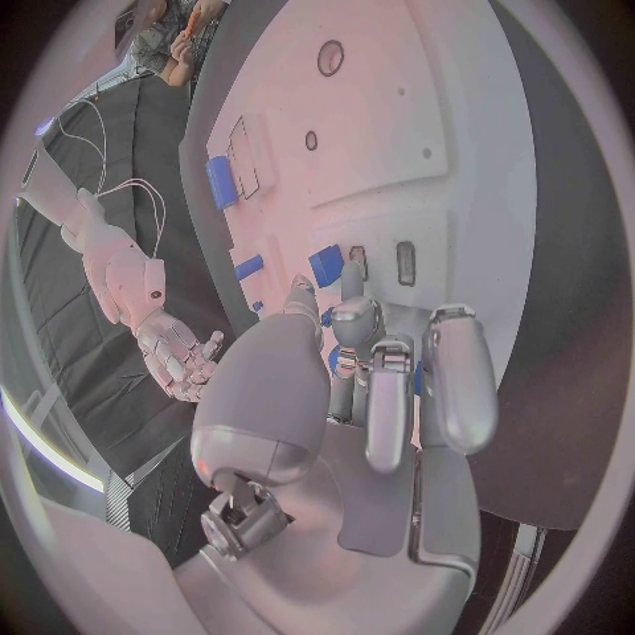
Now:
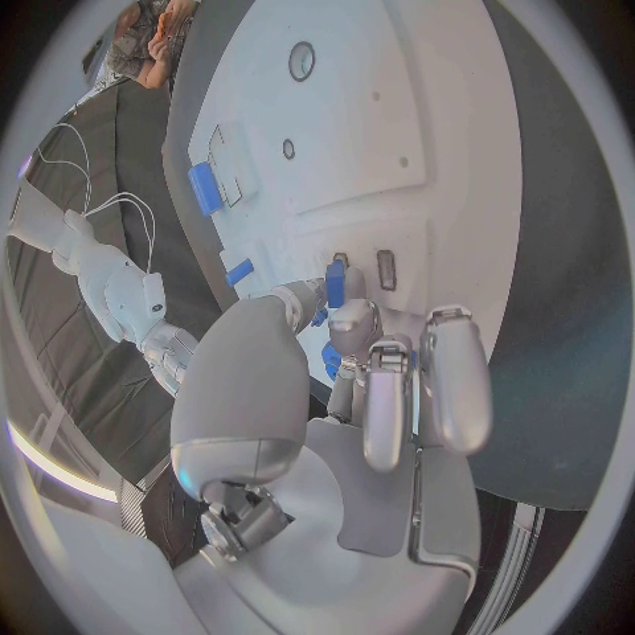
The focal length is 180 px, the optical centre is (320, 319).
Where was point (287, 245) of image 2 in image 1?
[301, 240]
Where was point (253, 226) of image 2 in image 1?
[267, 221]
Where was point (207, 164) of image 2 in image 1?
[224, 158]
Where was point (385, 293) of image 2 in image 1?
[402, 288]
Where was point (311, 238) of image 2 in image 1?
[328, 231]
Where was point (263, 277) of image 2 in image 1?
[273, 273]
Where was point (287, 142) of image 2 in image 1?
[311, 134]
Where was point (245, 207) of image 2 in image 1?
[260, 201]
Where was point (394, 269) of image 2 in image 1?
[414, 262]
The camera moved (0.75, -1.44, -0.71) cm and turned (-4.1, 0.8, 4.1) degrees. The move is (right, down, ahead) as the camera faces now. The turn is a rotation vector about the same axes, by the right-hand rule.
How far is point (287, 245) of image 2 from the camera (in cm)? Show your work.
In image 1: (301, 240)
Lens distortion: too large to triangulate
Estimated depth ≈ 17.9 cm
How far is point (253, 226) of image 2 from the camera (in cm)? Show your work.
In image 1: (267, 221)
Lens distortion: too large to triangulate
Estimated depth ≈ 20.3 cm
